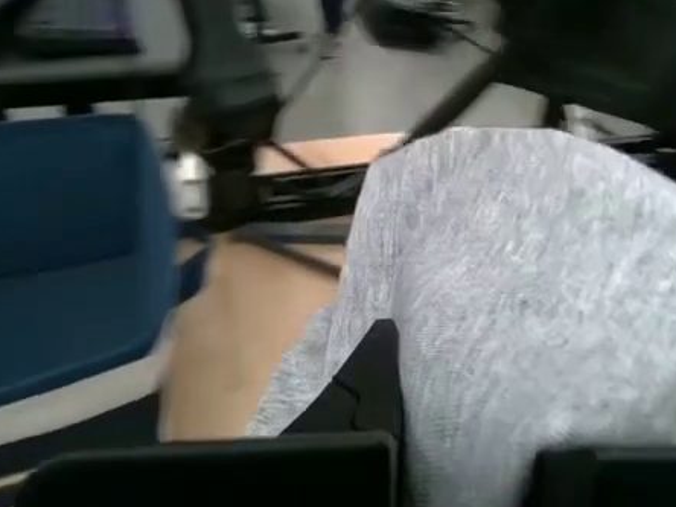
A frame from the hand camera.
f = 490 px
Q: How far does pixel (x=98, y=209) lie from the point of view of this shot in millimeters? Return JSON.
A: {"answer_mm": 428}
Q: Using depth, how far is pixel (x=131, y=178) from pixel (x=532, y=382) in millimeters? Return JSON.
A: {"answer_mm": 420}
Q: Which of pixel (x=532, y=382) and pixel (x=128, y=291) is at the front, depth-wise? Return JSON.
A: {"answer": "pixel (x=532, y=382)"}
